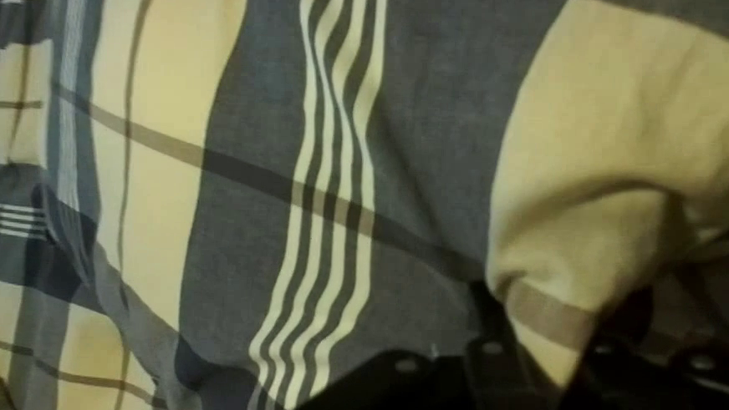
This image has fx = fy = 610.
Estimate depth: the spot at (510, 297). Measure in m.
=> 0.133m
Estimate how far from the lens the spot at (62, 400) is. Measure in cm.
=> 68.0cm
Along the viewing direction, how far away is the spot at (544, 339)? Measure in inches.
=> 4.9in
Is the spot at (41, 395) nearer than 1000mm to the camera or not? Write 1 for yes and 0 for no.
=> 1
